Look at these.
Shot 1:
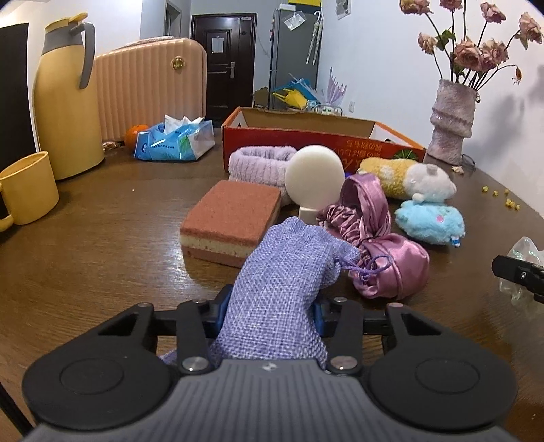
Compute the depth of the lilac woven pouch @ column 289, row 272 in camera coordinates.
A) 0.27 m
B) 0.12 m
B
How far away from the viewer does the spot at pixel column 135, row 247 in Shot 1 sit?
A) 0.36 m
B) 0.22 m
B
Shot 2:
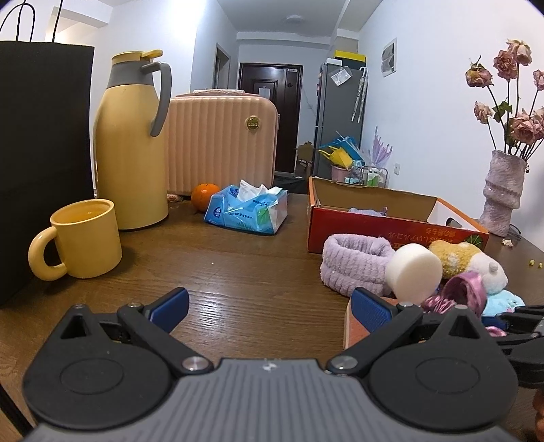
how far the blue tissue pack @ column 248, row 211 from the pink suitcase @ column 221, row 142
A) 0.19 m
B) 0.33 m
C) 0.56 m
A
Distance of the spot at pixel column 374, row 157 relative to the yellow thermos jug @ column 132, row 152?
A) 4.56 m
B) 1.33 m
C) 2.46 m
C
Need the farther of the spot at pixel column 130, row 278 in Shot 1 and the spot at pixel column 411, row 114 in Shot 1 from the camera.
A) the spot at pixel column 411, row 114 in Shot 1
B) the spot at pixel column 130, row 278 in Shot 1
A
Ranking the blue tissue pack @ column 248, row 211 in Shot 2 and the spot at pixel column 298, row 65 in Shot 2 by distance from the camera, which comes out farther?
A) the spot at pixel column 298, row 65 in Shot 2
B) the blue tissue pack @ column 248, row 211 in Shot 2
A
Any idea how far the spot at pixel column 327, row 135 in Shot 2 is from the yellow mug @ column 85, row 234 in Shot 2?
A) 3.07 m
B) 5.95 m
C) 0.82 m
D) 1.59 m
A
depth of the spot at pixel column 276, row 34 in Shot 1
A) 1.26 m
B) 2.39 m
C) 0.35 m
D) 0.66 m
B
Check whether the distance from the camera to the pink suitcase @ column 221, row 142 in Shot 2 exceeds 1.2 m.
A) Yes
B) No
B
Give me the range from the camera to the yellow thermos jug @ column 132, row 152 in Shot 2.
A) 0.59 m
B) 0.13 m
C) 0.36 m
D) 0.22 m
C
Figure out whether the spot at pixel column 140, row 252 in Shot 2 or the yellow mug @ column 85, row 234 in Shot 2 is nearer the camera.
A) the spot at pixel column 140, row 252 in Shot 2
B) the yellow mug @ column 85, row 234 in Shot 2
B
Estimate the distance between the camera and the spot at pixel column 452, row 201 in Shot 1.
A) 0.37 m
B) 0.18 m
A
